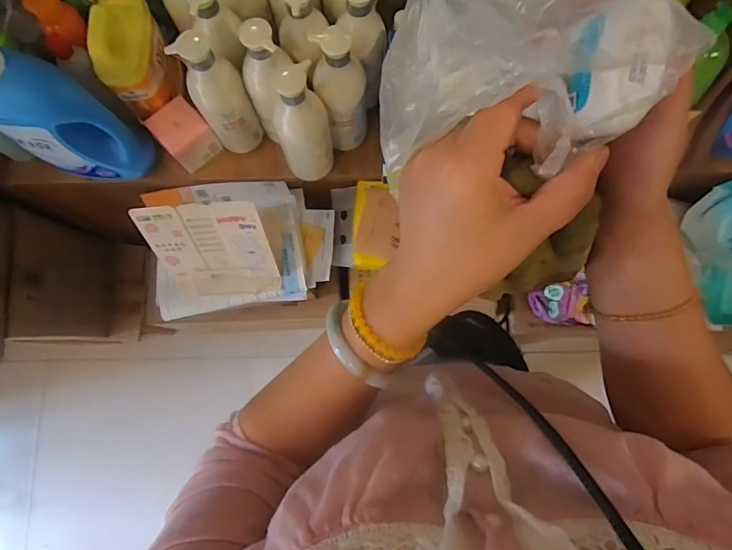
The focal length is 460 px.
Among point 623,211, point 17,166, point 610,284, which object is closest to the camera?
point 623,211

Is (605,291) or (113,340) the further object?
(113,340)

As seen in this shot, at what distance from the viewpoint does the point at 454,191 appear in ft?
0.711

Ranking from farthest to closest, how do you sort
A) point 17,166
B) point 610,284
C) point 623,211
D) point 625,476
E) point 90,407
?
1. point 90,407
2. point 17,166
3. point 610,284
4. point 623,211
5. point 625,476

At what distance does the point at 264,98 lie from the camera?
0.684m

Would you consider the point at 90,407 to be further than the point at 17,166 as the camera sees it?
Yes

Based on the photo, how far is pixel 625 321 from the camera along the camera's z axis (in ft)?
0.985

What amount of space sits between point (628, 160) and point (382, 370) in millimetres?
177

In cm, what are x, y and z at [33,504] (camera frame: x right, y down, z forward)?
(-93.2, 64.3, 129.7)

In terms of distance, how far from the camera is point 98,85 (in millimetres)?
697

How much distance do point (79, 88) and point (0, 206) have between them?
1.111 ft

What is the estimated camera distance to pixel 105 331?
119.1 centimetres

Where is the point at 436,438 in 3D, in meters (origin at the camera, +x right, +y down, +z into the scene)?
(0.036, 0.084, 0.238)

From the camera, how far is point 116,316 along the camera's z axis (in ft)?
3.896

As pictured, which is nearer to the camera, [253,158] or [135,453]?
[253,158]

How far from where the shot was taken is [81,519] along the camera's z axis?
135.6 cm

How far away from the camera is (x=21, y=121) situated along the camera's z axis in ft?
2.098

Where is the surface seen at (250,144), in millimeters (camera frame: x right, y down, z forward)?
(-198, -223, 792)

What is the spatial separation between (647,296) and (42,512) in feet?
5.341

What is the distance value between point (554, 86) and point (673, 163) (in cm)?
9.0

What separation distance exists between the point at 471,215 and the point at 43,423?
156.1 centimetres

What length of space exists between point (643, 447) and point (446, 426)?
0.092 m

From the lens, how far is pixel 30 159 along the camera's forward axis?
2.651ft
